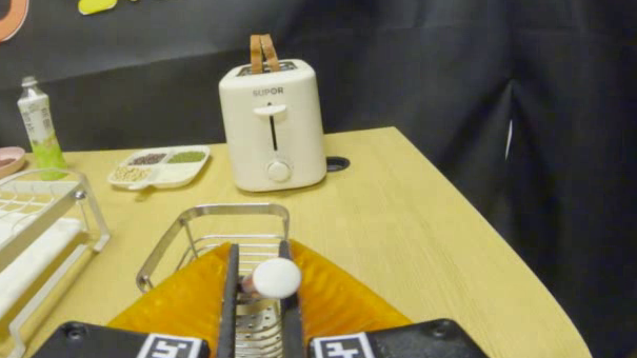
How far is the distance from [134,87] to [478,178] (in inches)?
35.19

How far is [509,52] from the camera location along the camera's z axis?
0.67m

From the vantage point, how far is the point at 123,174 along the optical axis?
0.47 m

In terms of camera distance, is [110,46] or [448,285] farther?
[110,46]

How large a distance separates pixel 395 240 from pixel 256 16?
577 millimetres

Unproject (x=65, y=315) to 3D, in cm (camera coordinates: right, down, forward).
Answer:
(-19.0, 14.4, 19.6)

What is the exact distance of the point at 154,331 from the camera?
3.24 inches

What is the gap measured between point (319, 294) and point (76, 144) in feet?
2.75

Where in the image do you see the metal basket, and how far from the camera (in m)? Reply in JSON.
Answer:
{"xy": [220, 232], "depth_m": 0.337}

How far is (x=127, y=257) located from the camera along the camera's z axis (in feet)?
0.93

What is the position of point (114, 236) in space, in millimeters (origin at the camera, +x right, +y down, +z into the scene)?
(-217, 84, 321)

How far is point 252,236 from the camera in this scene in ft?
1.05

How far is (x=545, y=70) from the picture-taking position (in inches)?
22.23

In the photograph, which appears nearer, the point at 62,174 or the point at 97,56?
the point at 62,174

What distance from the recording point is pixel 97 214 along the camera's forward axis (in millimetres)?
312

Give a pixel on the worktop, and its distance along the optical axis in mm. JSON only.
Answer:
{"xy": [420, 241], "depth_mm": 309}

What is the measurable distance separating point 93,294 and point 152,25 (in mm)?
638

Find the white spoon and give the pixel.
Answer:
[277,276]

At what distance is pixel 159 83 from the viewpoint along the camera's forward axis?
0.65 m

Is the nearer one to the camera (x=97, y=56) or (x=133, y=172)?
(x=133, y=172)
